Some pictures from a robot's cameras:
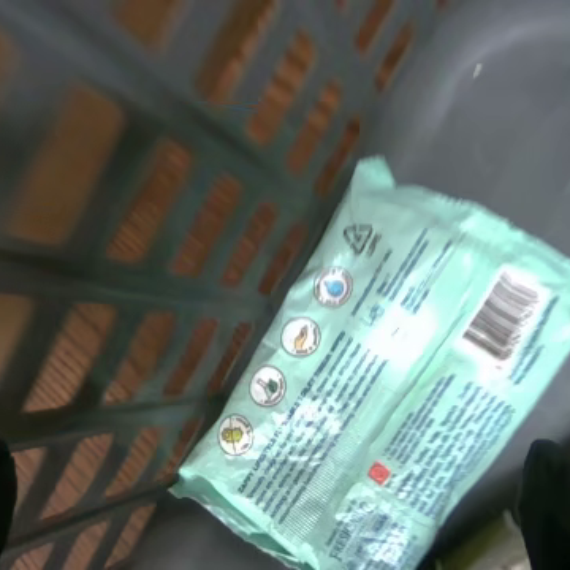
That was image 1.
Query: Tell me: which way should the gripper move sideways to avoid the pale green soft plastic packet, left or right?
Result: Left.
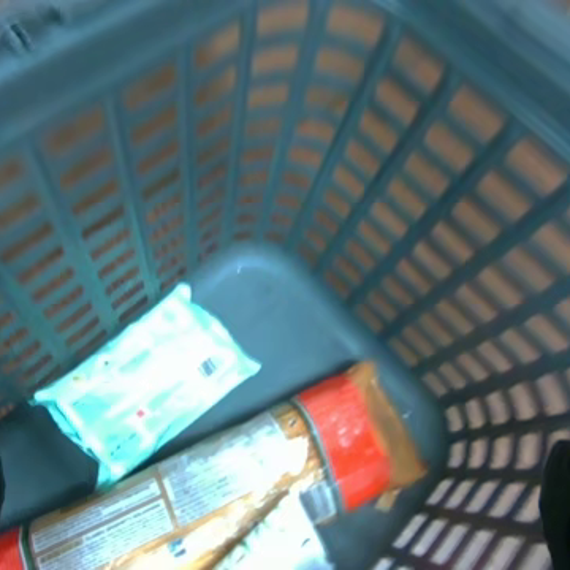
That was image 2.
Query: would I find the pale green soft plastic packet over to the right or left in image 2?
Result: Left.
